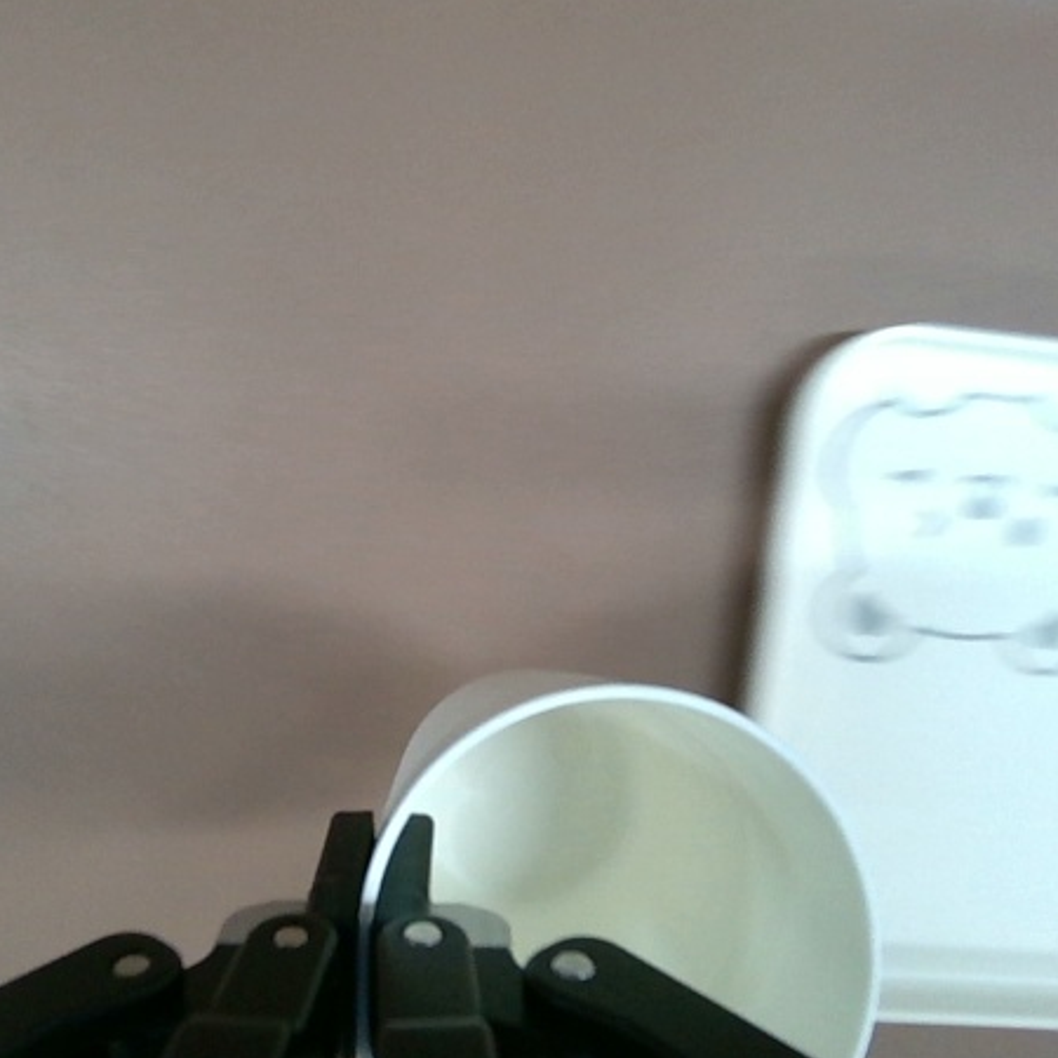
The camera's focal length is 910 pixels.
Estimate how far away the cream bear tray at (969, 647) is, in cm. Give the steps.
Physical size ~ 22.6 cm
Edge pixels: (963, 332), (963, 1023)
Size in the image = 1023 - 332 = 691 px
Distance from the camera = focal length * physical size / size in the image = 910 * 22.6 / 691 = 29.8 cm
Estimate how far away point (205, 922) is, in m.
0.29
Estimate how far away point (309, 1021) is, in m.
0.10
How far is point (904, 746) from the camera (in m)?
0.29
